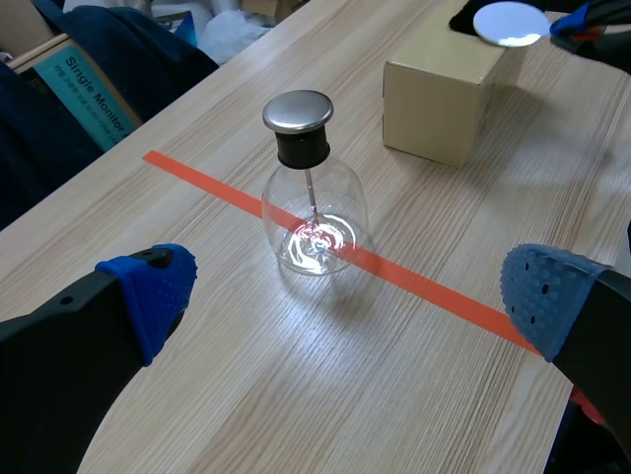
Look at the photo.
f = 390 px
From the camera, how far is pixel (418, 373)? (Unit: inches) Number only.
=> 11.8
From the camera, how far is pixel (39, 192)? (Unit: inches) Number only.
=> 20.8
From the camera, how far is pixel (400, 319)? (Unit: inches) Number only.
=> 12.9
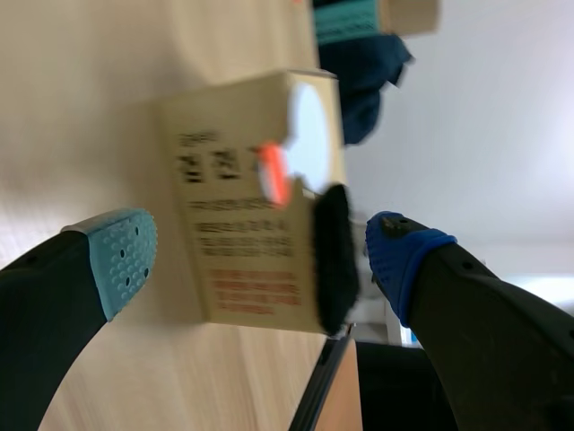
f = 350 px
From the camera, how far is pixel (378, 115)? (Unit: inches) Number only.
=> 30.9
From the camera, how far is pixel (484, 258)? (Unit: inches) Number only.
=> 91.3
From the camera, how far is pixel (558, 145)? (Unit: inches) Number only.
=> 57.5
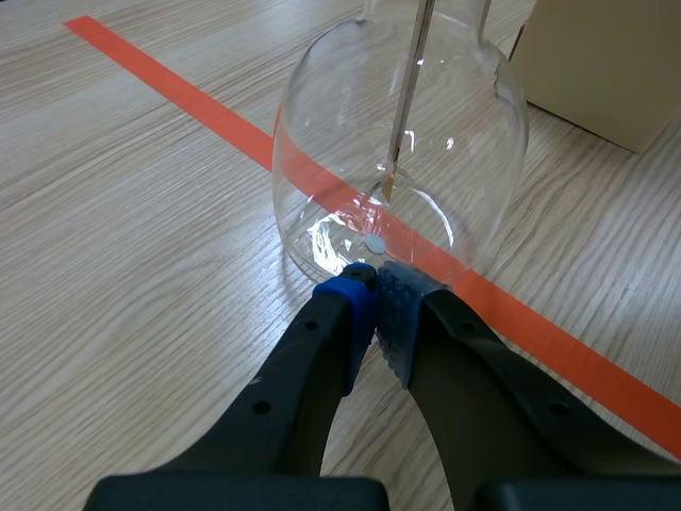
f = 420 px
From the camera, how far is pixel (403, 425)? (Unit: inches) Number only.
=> 6.0
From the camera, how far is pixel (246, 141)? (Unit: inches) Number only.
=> 9.3
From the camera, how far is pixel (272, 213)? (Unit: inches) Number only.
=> 8.2
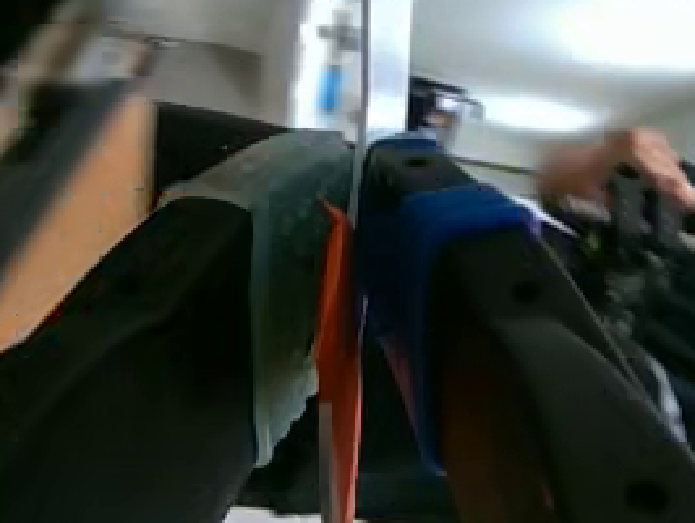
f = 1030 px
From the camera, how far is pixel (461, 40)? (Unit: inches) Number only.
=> 101.7
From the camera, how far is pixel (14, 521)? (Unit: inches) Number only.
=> 2.7
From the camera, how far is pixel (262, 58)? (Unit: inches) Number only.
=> 92.3
